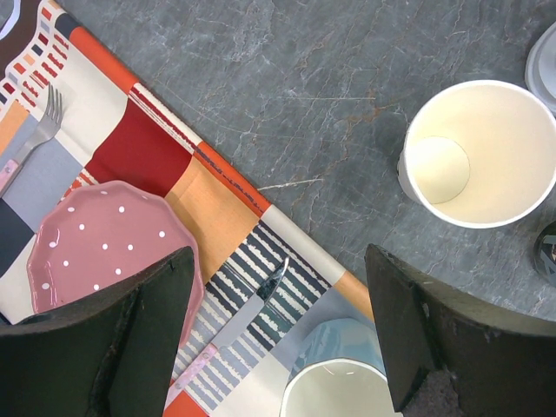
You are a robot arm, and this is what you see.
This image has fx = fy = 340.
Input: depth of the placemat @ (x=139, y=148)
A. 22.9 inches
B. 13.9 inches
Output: B
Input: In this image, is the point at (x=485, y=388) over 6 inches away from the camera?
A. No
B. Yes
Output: A
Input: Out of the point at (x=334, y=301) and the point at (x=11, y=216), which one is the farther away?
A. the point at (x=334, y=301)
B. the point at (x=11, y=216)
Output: B
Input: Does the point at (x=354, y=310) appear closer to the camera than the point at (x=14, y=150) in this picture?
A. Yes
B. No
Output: A
